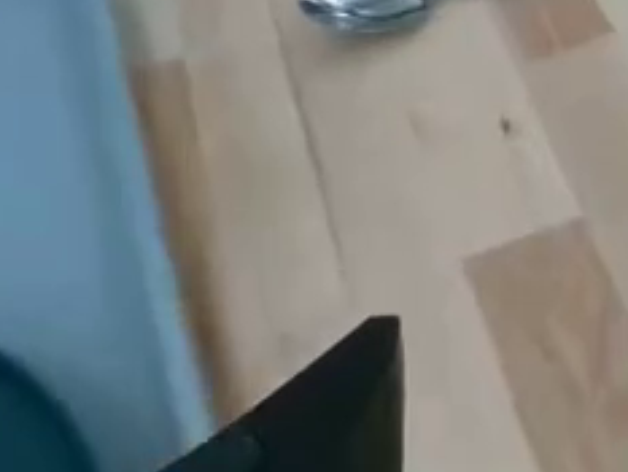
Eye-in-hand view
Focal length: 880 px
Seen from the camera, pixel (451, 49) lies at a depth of 357 mm.
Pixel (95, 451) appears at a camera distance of 317 mm.
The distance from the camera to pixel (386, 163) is 340 mm.
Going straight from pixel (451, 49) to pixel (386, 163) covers 59 mm.
